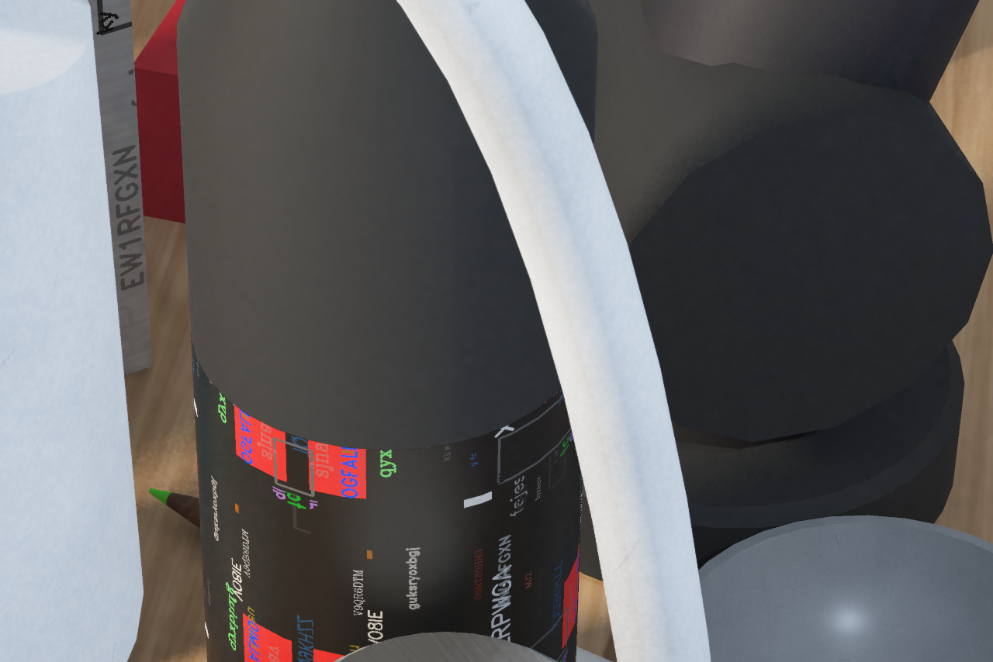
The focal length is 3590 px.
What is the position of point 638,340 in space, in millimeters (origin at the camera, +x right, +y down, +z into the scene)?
(17, 1, 436)

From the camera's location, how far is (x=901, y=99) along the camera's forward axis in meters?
0.890

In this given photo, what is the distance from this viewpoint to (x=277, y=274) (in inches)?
29.15

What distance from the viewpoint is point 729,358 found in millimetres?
908

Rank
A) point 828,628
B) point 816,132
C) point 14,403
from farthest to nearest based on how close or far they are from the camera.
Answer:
1. point 828,628
2. point 816,132
3. point 14,403

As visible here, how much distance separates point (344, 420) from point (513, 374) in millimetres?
37

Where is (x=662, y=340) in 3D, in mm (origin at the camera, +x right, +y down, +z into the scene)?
(41, 2, 898)

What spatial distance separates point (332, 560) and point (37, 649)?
335 mm

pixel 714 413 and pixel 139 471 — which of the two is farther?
pixel 139 471

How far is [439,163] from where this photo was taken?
2.355 feet

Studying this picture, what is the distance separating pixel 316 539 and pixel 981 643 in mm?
221

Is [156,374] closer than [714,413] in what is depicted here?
No

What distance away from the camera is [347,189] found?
0.721m

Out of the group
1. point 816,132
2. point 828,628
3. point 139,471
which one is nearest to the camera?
point 816,132

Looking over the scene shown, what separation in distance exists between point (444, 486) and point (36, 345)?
1.136 feet

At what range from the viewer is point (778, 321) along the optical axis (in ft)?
2.970

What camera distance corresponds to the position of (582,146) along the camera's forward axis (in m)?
0.420

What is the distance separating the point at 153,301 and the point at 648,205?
0.227m

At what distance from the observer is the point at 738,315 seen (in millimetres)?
900

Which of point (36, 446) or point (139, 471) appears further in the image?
point (139, 471)

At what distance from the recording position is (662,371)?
0.905 meters

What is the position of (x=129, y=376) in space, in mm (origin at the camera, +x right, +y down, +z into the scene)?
(-105, 13, 1028)

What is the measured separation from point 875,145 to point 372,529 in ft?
0.594
